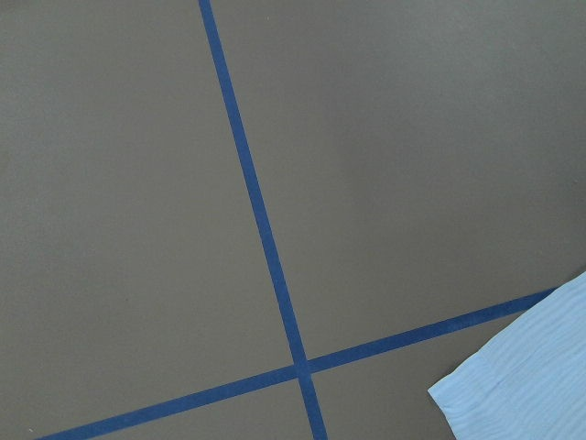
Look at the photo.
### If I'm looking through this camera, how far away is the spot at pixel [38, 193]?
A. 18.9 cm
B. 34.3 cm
B

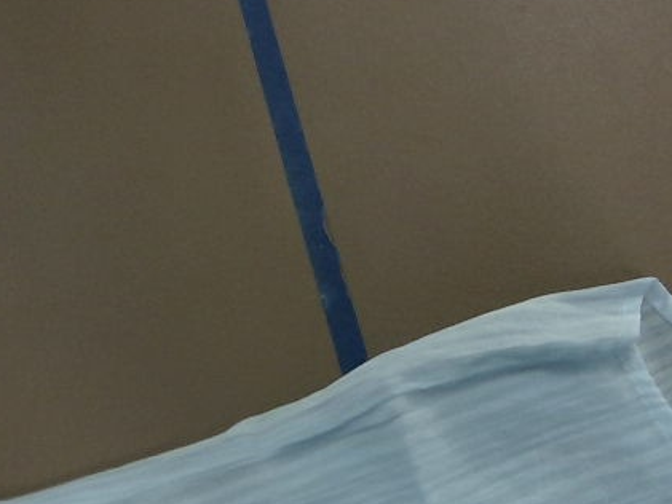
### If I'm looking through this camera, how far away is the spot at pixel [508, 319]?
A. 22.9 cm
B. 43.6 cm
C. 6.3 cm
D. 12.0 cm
A

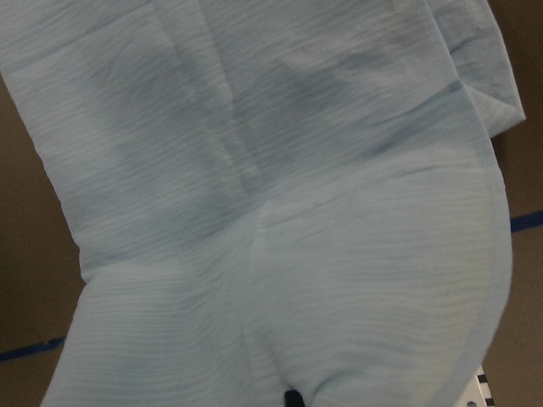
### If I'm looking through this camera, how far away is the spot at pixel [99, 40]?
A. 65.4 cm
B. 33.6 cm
B

